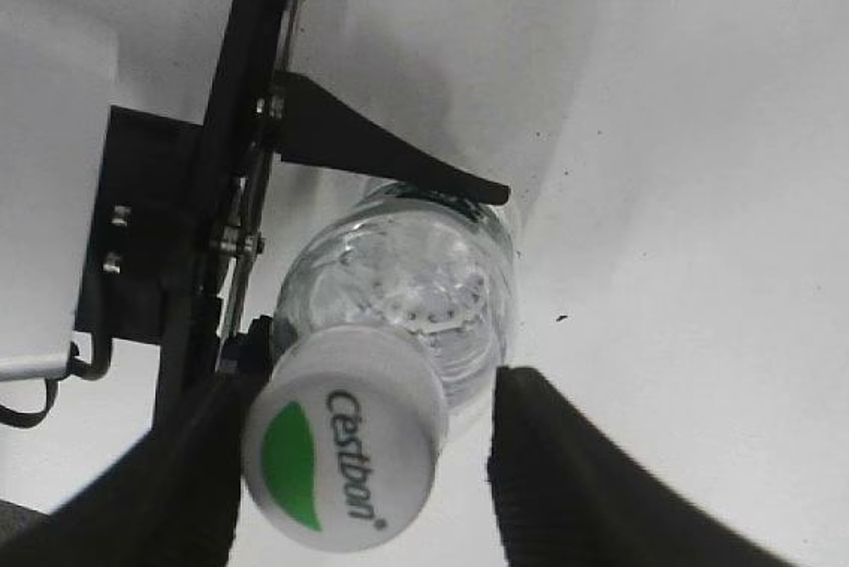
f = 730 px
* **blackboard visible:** No.
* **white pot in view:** No.
